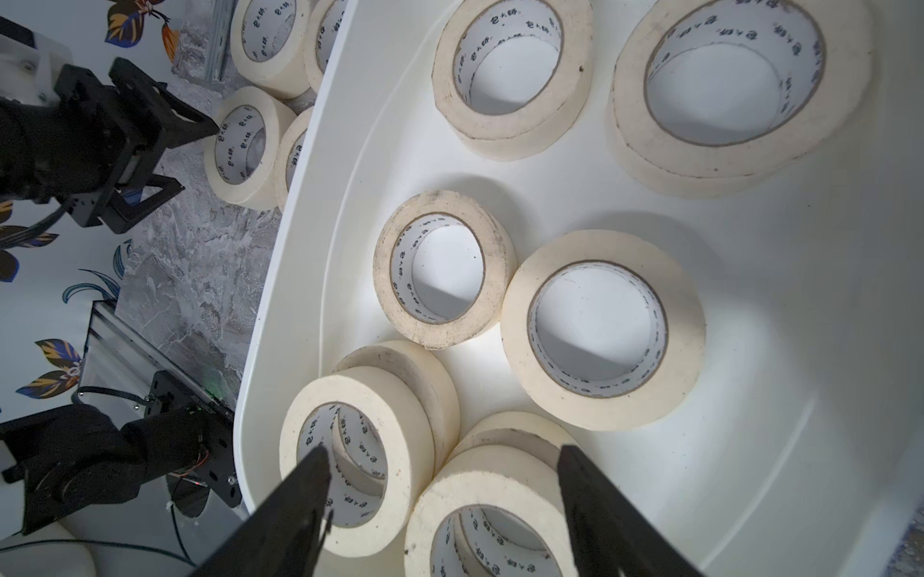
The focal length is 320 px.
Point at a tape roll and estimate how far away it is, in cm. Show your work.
Location: (502, 137)
Opposite edges: (432, 80), (590, 80)
Span in pixels = 590 − 432 = 158 px
Physical span ≈ 11.8 cm
Depth = focal length × physical span ÷ span in pixels = 320 × 11.8 ÷ 158 = 23.9 cm
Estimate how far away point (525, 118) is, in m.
0.227
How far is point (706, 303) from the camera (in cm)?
21.1
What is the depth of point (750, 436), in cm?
20.1
